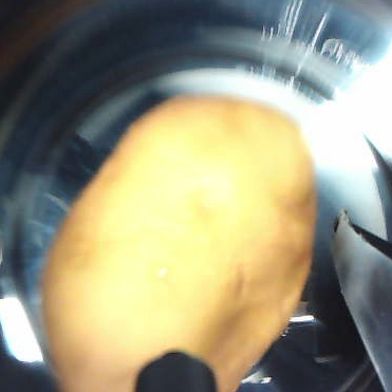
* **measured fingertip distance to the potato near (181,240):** 1.5 in.
